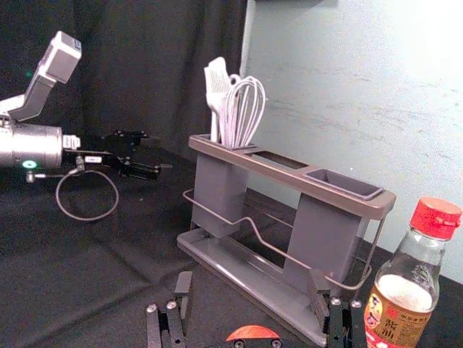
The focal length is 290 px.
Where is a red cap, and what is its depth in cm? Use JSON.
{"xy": [436, 217], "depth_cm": 21.1}
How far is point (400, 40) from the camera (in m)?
0.665
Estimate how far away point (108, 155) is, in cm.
40.5
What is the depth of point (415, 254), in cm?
22.6
